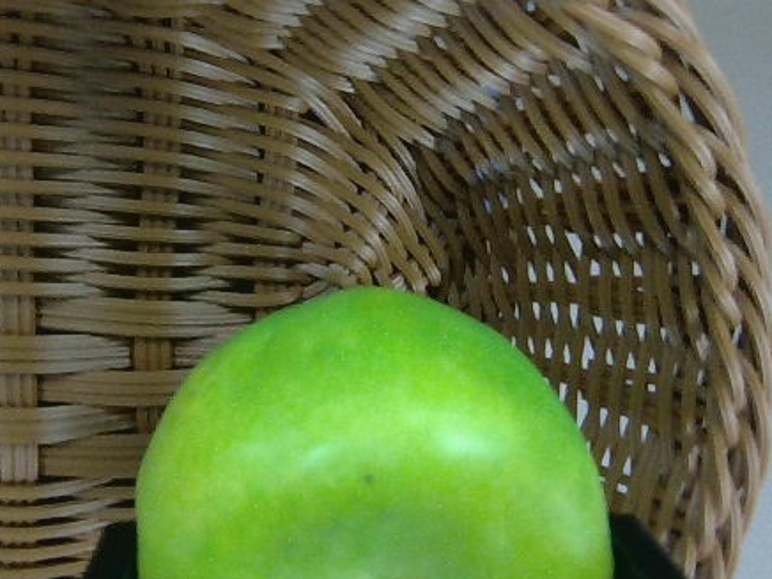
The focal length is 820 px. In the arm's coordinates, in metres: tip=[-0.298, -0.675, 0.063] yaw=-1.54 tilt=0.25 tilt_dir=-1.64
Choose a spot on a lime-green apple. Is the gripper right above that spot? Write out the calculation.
Lime-green apple: pixel (370, 496)
Where the gripper would land: (367, 546)
Error right in the picture ≈ -0.011 m
Error up in the picture ≈ 0.027 m
Picture right, in the arm's axes = (cos(yaw), sin(yaw)) = (cos(-1.54), sin(-1.54)) = (0.031, -1.000)
Picture up, in the arm's axes = (-sin(yaw), cos(yaw)) = (1.000, 0.031)
Move = error right · picture right + error up · picture up = -0.011 · (0.031, -1.000) + 0.027 · (1.000, 0.031) = (0.027, 0.012) m
Target = tip + move = (-0.298, -0.675) + (0.027, 0.012) = (-0.271, -0.663) m
Distance to move = √(0.027² + 0.012²) = 0.030 m
Lined up (within 0.02 m)? 0.030 ≥ 0.02, so no
